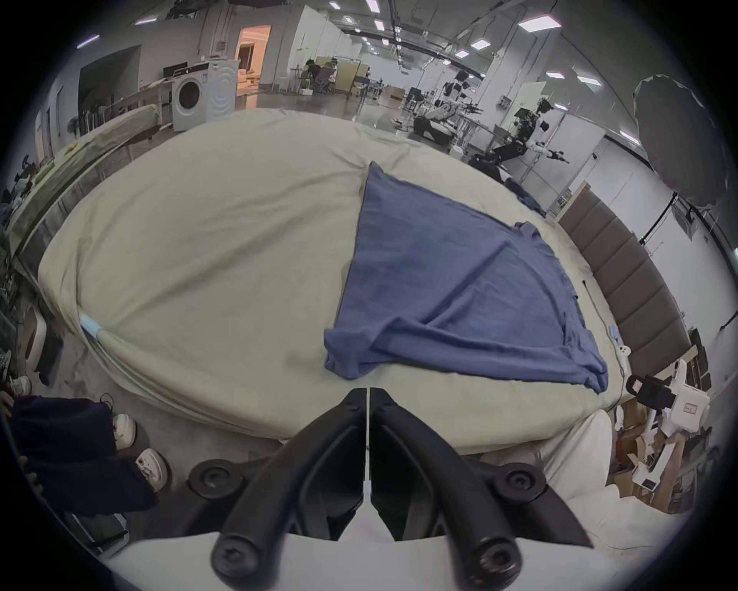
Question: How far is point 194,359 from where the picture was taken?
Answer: 149mm.

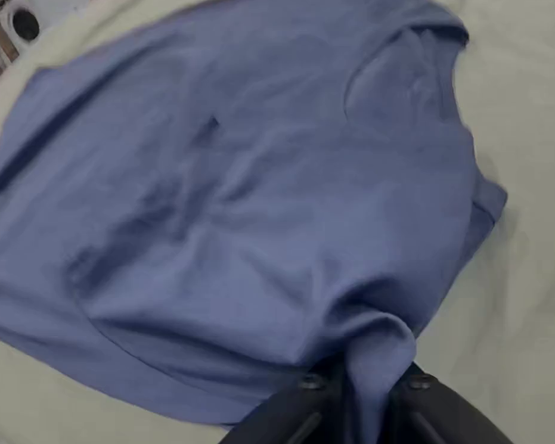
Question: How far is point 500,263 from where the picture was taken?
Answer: 127mm.

